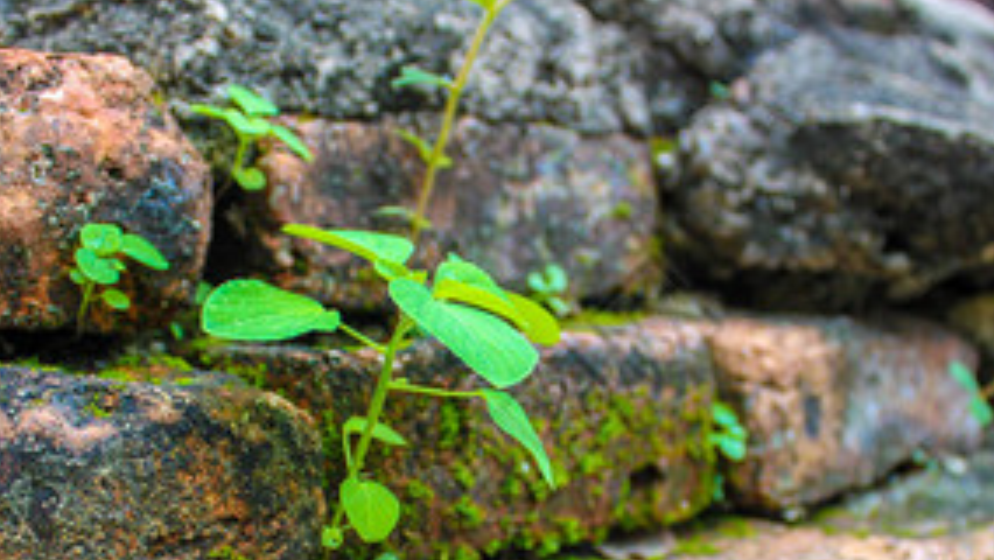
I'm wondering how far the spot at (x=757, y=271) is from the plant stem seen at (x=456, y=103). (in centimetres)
14 cm
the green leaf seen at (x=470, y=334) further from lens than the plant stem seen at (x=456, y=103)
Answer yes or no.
no
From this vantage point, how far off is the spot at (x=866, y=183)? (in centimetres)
46 cm
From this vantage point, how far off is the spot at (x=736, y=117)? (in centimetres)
47 cm
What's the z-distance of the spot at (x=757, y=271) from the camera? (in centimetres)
48 cm
